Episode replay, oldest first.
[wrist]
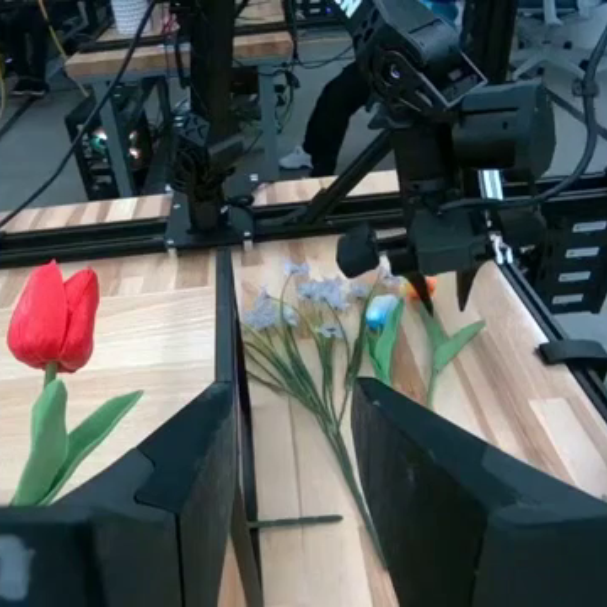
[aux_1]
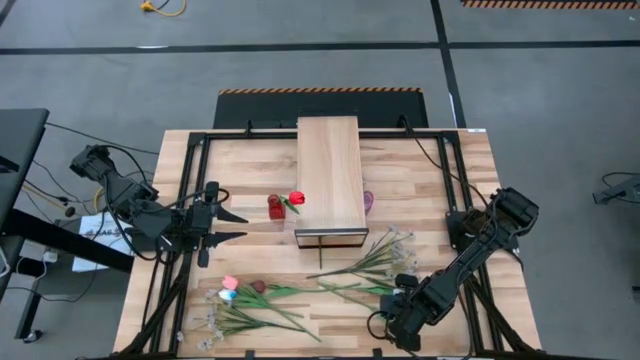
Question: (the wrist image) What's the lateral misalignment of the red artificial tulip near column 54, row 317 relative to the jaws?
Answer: 8.7cm to the left to line up with the red artificial tulip near column 54, row 317.

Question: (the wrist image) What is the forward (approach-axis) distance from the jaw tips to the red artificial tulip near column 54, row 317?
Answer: 10.4cm in the pointing direction.

